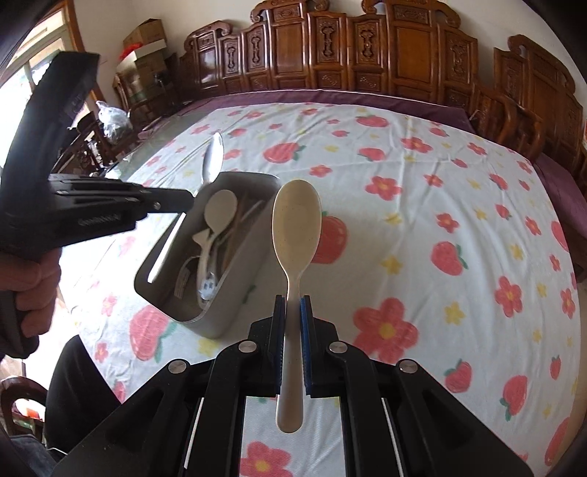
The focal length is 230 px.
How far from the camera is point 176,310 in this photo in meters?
0.246

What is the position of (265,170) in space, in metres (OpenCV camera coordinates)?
(-0.048, -0.137, 0.386)

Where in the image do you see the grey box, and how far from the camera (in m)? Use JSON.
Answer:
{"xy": [234, 312], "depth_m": 0.230}

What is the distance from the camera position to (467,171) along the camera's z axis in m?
0.317

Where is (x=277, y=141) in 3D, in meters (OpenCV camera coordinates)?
(-0.032, -0.229, 0.450)

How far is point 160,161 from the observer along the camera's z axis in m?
0.527

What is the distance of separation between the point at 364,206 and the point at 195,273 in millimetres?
245

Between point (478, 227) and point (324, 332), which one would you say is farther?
point (478, 227)

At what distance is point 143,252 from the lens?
31.8 cm

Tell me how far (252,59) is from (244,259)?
1.516m

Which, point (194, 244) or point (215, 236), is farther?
point (194, 244)

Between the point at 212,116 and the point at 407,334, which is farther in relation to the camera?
the point at 212,116

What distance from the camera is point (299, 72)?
1.035 meters

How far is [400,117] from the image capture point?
18.48 inches

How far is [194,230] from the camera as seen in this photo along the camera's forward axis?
30.2cm

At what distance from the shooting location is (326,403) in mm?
167

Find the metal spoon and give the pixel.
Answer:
[213, 158]

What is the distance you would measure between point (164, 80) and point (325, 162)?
173.6 centimetres

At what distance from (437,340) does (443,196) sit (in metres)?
0.225

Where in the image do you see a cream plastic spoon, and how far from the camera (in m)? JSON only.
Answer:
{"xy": [296, 220], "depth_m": 0.149}
